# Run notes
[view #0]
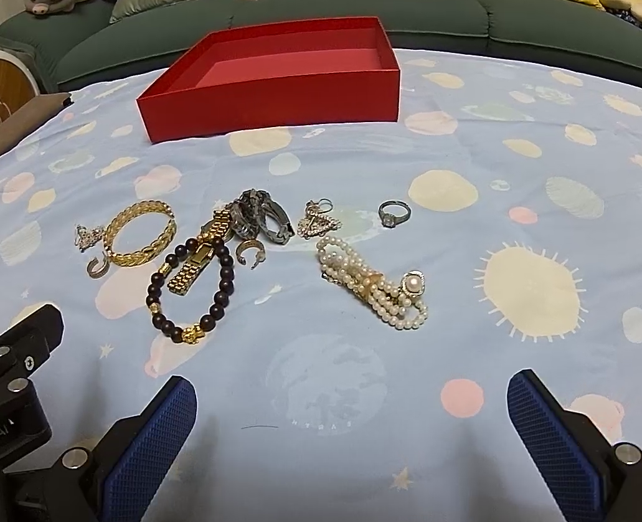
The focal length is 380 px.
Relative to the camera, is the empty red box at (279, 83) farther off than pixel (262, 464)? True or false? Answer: True.
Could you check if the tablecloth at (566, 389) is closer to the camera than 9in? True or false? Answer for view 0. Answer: True.
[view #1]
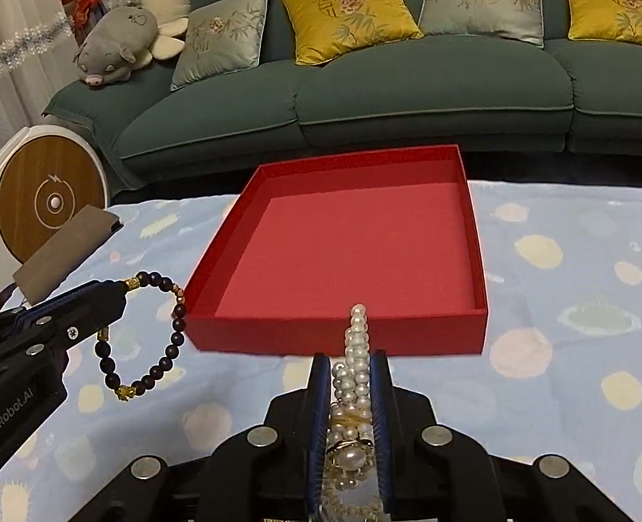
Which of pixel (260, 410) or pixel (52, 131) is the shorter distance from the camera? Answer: Pixel (260, 410).
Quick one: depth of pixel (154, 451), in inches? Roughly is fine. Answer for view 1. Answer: 10in.
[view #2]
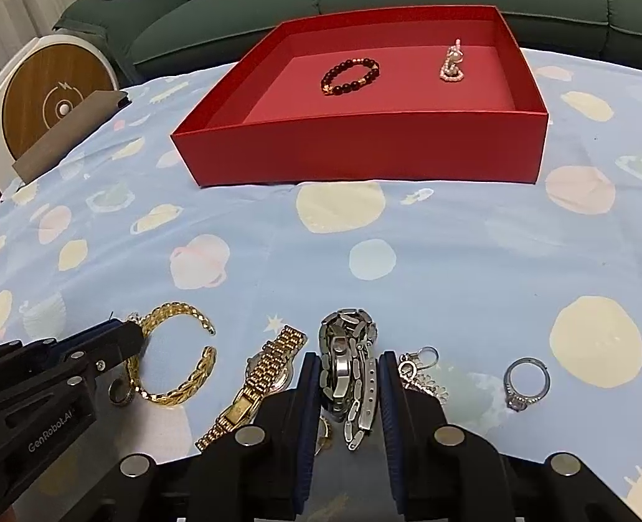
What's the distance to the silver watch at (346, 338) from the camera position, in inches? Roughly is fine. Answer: 5in.
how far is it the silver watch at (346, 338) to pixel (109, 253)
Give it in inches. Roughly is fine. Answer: 9in.
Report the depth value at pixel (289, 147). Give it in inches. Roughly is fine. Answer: 9in.
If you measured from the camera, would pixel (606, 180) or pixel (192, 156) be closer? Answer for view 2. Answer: Pixel (606, 180).
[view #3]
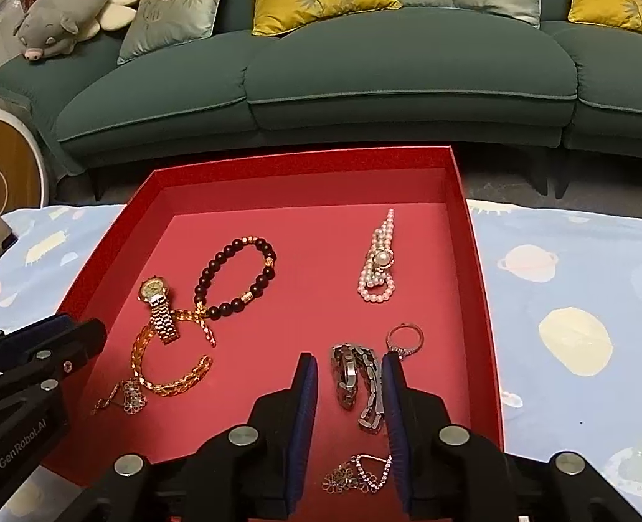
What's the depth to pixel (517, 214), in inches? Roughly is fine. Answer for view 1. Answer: 14in.
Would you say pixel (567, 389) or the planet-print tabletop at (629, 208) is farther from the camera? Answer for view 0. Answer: The planet-print tabletop at (629, 208).
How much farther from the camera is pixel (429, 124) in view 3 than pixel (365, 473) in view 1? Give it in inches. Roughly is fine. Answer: 25in.
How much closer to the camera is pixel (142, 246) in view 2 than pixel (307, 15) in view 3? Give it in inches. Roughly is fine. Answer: 25in.
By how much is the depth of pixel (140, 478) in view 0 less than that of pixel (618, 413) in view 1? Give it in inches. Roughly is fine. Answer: 4in.
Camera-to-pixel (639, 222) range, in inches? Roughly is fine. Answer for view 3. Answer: 9in.
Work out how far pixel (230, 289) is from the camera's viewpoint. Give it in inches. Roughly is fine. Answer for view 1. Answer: 15in.
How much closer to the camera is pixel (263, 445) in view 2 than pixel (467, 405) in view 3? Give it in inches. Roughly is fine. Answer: 4in.
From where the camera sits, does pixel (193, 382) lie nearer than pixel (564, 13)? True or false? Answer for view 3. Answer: True.
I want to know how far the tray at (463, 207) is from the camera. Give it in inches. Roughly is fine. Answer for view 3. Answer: 8in.
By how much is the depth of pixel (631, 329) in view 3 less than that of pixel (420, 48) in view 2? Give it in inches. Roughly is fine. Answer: 7in.
